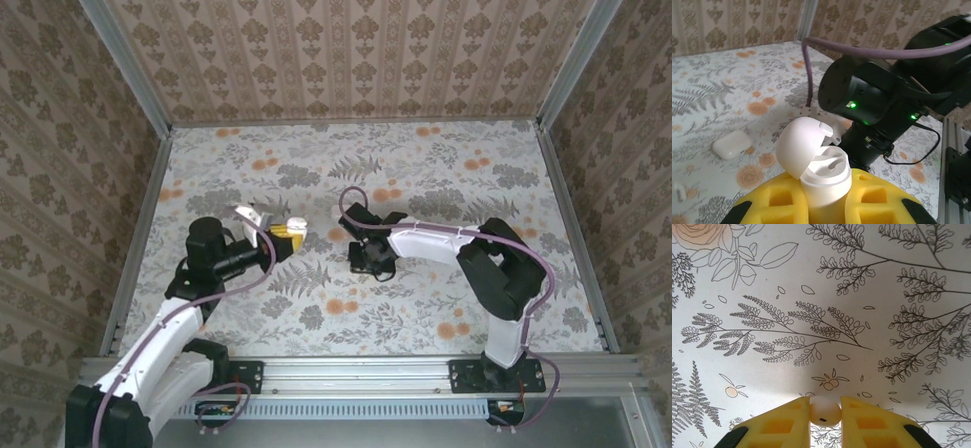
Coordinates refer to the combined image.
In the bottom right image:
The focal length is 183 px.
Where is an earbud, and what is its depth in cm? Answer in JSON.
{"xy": [824, 410], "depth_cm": 8.8}
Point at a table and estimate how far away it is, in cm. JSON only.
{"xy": [812, 294], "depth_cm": 8.6}
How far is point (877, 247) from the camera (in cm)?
7.4
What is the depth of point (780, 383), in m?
0.10
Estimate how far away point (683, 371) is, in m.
0.12
